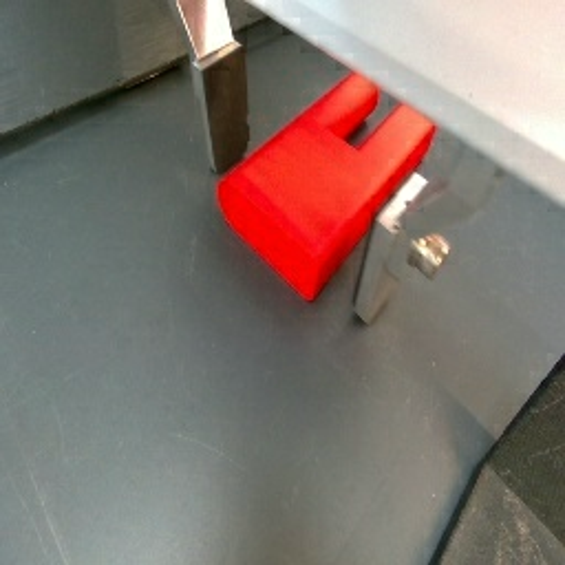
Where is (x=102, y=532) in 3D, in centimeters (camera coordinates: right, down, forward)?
(-4.8, 5.2, 9.4)

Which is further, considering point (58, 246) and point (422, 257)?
point (58, 246)

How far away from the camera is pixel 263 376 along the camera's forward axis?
0.119 metres

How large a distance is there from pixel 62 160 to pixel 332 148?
0.127 m

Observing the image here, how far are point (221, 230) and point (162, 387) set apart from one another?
5.7 cm

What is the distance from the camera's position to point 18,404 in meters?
0.109

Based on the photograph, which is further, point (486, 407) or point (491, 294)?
point (491, 294)

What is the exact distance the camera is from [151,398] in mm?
113

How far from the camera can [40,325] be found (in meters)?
0.122

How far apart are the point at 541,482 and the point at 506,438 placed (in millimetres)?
11

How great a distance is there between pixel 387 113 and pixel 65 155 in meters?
0.173

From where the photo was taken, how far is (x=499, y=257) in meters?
0.153

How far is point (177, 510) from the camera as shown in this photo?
9.8cm

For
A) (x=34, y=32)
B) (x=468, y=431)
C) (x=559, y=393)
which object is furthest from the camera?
(x=34, y=32)

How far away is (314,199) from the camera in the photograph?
13.3 cm

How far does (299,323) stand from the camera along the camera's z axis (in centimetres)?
13.0

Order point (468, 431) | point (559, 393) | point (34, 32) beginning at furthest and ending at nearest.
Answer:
1. point (34, 32)
2. point (468, 431)
3. point (559, 393)

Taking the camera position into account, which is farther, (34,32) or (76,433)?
(34,32)

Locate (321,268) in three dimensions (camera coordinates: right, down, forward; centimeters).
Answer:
(1.6, -0.4, 12.3)

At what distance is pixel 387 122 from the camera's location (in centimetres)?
16.1

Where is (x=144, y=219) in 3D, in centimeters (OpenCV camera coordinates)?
(-5.7, -2.0, 14.9)

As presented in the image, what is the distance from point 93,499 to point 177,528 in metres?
0.025

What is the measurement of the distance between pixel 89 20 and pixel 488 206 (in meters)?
0.211
